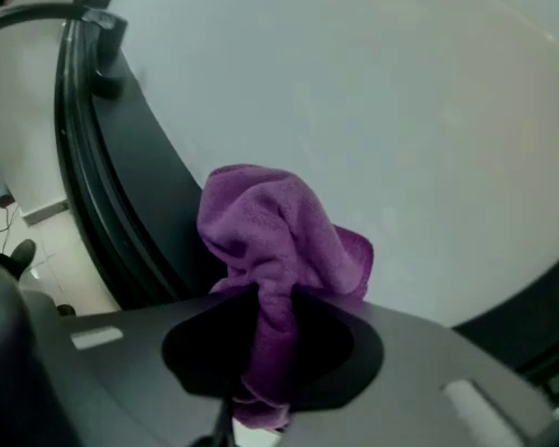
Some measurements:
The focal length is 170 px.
how far away is the purple cloth at (281, 237) from the camera in this shot
Give it in cm. No need to be exact. Spell it out.
nine centimetres
If you measured straight from point (245, 108) to the purple cloth at (281, 237) with a ruler, what would you get (cm)? No need to be exact. Spell it out.
ten centimetres
How much distance lies between point (290, 119) and point (292, 95), point to point (cm)? No need to be exact. Spell it out.
two centimetres
Point (322, 91) to point (261, 112), how far (cm)? No need to be exact. Spell it out.
five centimetres
Estimate depth: point (292, 95). Give it in cm. No need to be exact. Spell it out.
ten centimetres
How much distance separates the camera from point (261, 112) (cm)? No need to be exact. Spell it out.
eleven centimetres
Depth of point (280, 133) from the viewer (cm)? No need to be exact. Spell it out.
eleven centimetres
How far into the scene is point (245, 108), counting from the camera (cm)? No need to be exact. Spell it out.
eleven centimetres
